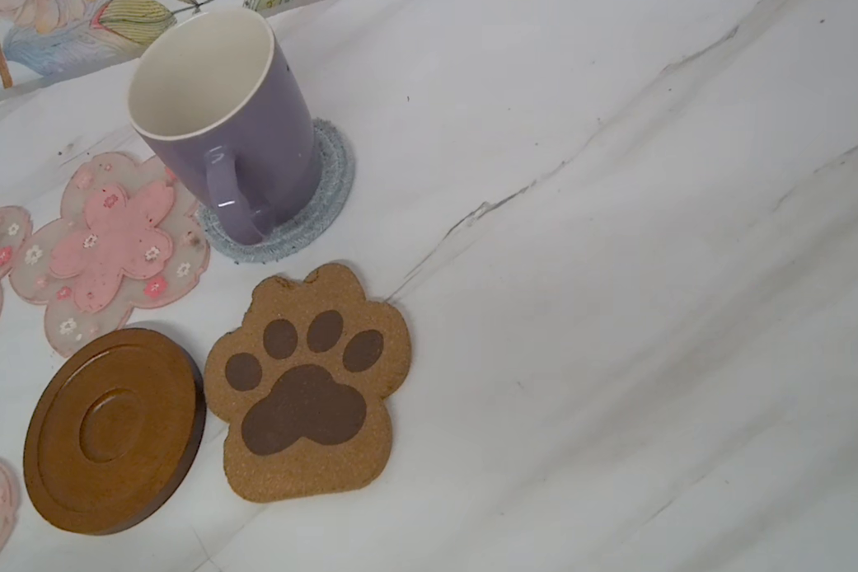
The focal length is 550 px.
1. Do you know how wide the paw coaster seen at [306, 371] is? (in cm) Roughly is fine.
roughly 11 centimetres
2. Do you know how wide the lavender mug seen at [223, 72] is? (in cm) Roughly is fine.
roughly 8 centimetres
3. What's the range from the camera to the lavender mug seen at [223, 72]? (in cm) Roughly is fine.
roughly 32 centimetres
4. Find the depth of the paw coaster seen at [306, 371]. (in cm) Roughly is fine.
roughly 30 centimetres
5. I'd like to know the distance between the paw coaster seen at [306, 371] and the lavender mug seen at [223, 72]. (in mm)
roughly 169 millimetres
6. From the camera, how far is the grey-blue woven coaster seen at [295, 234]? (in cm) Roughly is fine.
roughly 34 centimetres
